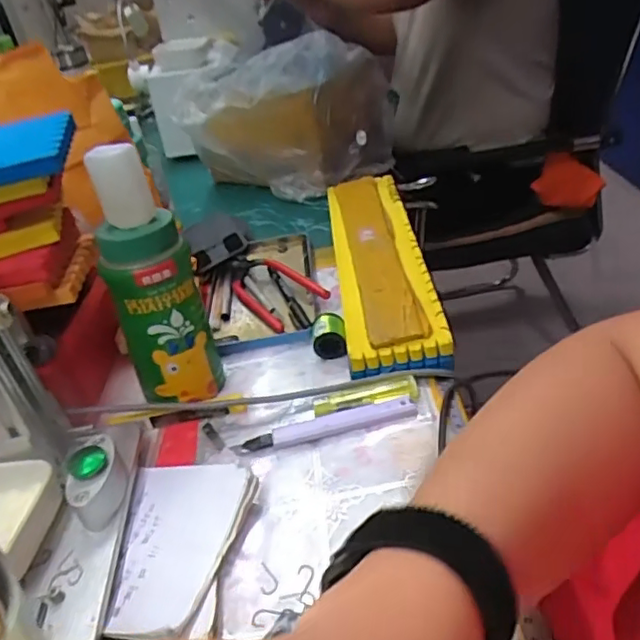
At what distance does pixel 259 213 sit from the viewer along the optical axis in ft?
2.456

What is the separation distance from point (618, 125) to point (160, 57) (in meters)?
0.934

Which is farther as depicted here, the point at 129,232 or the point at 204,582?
the point at 129,232

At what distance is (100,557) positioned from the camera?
354 mm

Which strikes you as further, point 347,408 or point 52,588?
point 347,408

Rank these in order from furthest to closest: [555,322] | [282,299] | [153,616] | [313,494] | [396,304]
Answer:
1. [555,322]
2. [282,299]
3. [396,304]
4. [313,494]
5. [153,616]

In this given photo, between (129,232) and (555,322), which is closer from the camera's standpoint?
(129,232)

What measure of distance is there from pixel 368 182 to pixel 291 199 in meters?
0.113

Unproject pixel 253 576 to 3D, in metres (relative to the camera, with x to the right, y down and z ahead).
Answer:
(-0.038, 0.147, 0.347)

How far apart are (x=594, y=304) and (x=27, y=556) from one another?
1488 millimetres

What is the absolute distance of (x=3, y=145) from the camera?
38.2 centimetres

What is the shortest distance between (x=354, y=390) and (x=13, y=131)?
0.966 feet

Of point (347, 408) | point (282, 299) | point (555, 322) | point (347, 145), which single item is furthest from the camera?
point (555, 322)

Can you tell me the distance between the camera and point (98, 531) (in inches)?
14.44

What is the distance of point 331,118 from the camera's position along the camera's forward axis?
71.5 centimetres

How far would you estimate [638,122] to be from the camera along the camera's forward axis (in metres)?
1.275

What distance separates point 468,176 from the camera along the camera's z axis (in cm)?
102.4

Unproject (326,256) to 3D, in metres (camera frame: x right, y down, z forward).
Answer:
(0.007, -0.067, 0.638)

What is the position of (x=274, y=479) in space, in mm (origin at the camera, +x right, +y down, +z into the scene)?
(-30, 107, 404)

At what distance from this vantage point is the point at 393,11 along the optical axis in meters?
0.829

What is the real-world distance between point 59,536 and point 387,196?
1.501 ft

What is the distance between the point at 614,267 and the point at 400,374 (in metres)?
1.233

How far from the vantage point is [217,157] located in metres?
0.787
